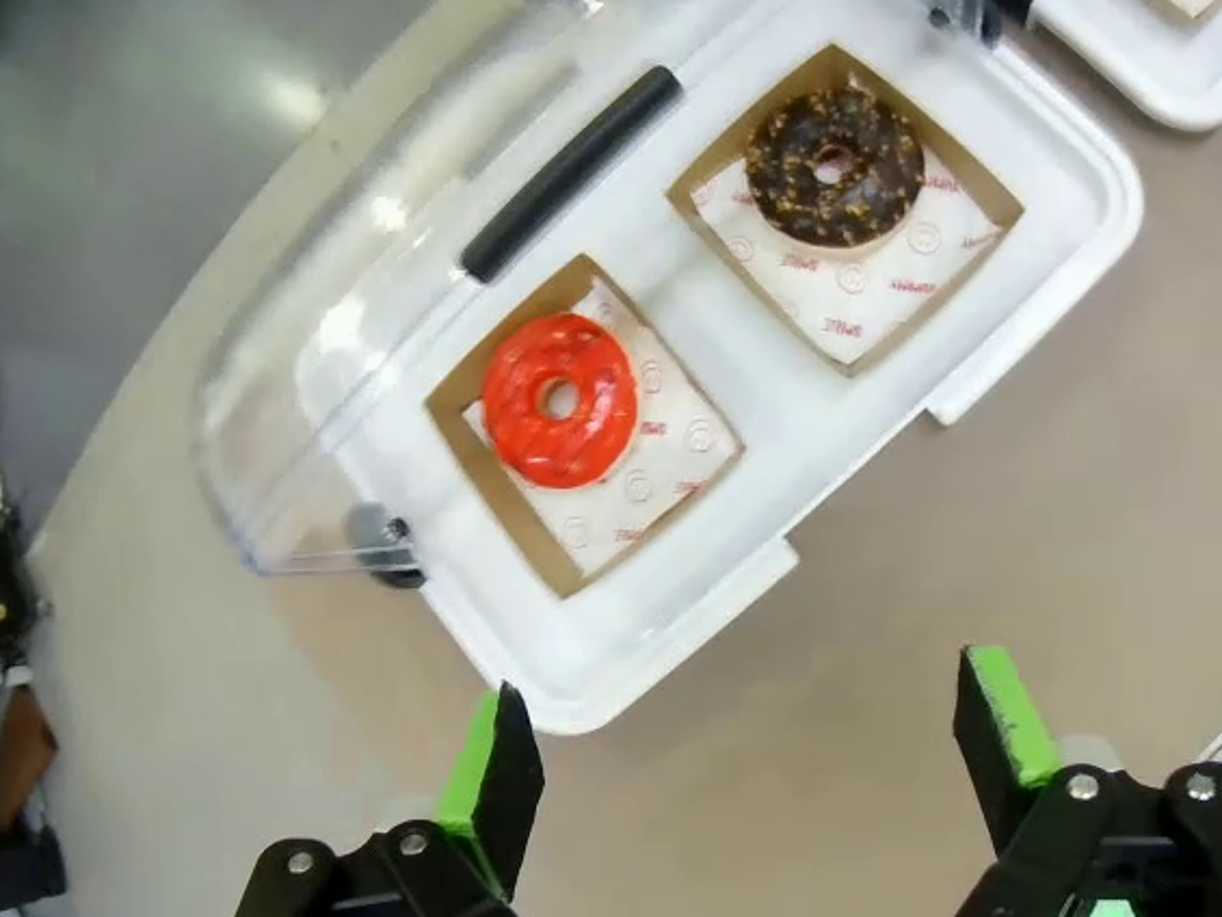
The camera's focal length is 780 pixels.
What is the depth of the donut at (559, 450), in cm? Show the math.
Physical span: about 9.2 cm
Opposite edges: (551, 317), (566, 487)
Span in pixels = sqrt((566 - 551)^2 + (487 - 317)^2) = 171 px
Distance = focal length * physical span / span in pixels = 780 * 9.2 / 171 = 42.0 cm
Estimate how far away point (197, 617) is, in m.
1.603
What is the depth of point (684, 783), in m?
0.422
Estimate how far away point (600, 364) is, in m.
0.404
